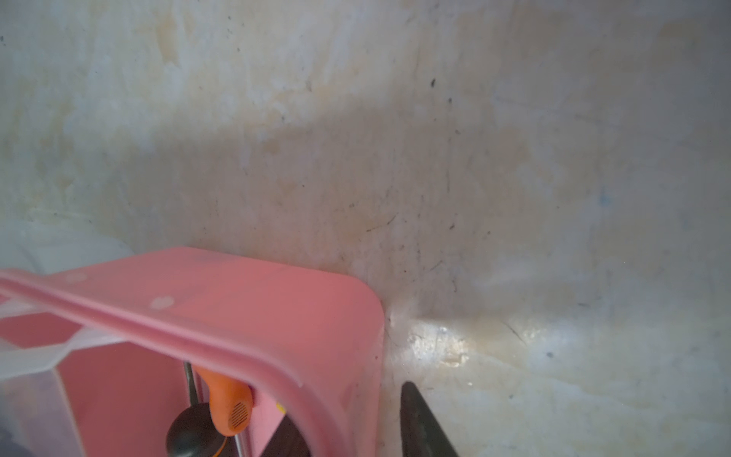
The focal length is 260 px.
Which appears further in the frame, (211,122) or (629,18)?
(211,122)

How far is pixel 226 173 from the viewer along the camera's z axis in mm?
134

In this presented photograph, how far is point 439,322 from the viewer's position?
115mm

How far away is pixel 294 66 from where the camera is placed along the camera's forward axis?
0.358ft

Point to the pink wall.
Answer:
(316, 316)

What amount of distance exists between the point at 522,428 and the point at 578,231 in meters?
0.085

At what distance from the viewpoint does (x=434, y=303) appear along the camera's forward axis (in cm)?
11.3

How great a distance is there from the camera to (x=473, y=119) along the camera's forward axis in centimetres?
9.2

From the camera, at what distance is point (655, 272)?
86 mm

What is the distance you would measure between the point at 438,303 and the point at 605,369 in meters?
0.064

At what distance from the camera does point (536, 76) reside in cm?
8.4

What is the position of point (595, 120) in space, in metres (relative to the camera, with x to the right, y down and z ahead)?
(0.075, -0.034, 0.081)

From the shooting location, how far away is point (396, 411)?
0.134 meters

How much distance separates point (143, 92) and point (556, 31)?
7.47 inches

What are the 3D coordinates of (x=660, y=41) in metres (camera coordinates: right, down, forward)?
(0.085, -0.051, 0.073)

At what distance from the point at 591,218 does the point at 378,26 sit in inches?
3.91

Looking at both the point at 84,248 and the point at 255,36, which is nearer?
the point at 255,36

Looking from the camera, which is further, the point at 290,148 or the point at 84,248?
the point at 84,248
